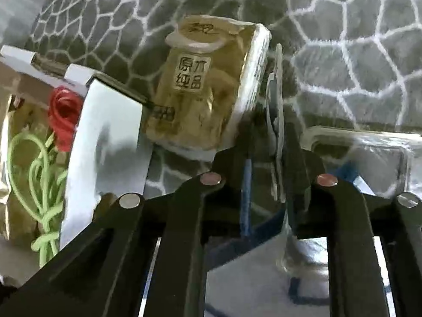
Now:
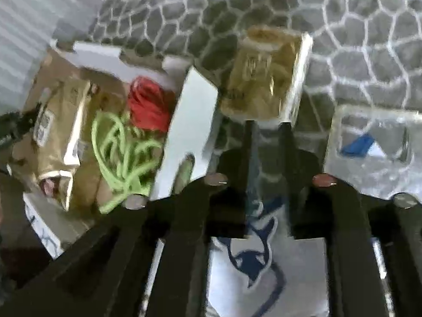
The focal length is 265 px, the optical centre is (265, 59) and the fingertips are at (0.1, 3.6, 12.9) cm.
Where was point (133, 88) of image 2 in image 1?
[53, 101]
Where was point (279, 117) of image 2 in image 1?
[219, 144]
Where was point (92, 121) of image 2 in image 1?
[10, 143]
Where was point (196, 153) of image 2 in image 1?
[118, 189]
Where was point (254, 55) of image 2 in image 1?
[188, 56]
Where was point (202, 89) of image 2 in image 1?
[116, 106]
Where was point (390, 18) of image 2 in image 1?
[378, 0]
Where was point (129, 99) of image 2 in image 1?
[49, 115]
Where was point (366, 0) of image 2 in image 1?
out of view
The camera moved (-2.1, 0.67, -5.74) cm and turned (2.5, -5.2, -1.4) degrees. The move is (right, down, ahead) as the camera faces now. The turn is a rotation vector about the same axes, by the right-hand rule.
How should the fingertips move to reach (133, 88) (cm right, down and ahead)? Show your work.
In image 1: (53, 101)
Lens distortion: too large to triangulate
Depth by eye ≈ 20.7 cm
Right of the camera ≈ -11.3 cm
Down from the camera ≈ 2.5 cm
From the fingertips = (right, down, depth) - fingertips = (-11.3, 2.5, 20.7) - (0.1, 3.6, 12.9) = (-11.4, -1.1, 7.8) cm
Between the fingers? no
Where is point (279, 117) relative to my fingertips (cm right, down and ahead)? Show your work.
In image 1: (219, 144)
Lens distortion: small
With the camera's turn undone = (219, 144) rotated by (-2.5, 5.2, 1.4) degrees = (241, 155)
Shift in x = 241 - 279 = -38 px
Pixels from centre = 241 - 265 = -24 px
Depth = (focal length * move right - pixels from centre * move ahead) / shift = (265 * (-2.1) - (-24) * (-5.74)) / (-38) = (-556.5 - 137.76) / (-38) = -694.26 / (-38) = 18.3 cm
Right of the camera = (x - centre x) * depth / focal length = (279 - 265) * 18.3 / 265 = 1.0 cm
Down from the camera = (y - centre y) * depth / focal length = (117 - 59) * 18.3 / 265 = 4.0 cm
From the fingertips = (right, down, depth) - fingertips = (1.0, 4.0, 18.3) - (0.1, 3.6, 12.9) = (0.9, 0.4, 5.4) cm
Between the fingers? no
